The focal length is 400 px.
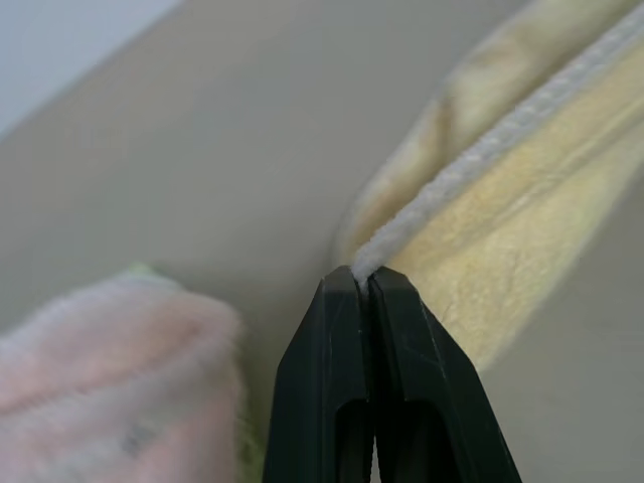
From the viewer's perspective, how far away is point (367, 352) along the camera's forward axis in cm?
7.0

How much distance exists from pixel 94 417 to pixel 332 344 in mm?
117

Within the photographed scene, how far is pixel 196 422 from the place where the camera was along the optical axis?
0.463ft

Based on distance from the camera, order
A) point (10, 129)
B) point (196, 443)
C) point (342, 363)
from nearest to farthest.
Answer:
point (342, 363) < point (196, 443) < point (10, 129)

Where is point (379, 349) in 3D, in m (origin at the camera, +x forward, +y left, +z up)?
(0.069, -0.010, -0.018)

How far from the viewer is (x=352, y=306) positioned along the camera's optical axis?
0.239 feet

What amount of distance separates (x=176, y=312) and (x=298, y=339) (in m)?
0.106

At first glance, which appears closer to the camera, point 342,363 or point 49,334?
point 342,363

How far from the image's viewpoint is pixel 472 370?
0.212 ft

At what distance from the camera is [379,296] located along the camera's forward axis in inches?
3.01

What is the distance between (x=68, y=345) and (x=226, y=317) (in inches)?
2.34

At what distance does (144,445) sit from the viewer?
13.4 centimetres

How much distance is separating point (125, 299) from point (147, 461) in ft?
0.202

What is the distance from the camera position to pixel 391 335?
6.7cm

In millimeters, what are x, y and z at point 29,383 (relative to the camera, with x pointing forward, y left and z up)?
(143, 107, -51)

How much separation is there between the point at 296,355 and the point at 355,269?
0.028 meters

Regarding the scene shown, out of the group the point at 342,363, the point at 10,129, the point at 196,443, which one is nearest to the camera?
the point at 342,363

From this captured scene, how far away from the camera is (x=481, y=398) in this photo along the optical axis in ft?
0.200

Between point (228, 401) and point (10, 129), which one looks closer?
point (228, 401)

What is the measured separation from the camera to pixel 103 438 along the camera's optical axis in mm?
135

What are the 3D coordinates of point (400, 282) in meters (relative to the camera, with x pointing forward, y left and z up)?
(0.081, -0.016, -0.008)

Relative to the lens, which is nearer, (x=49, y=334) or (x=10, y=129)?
(x=49, y=334)
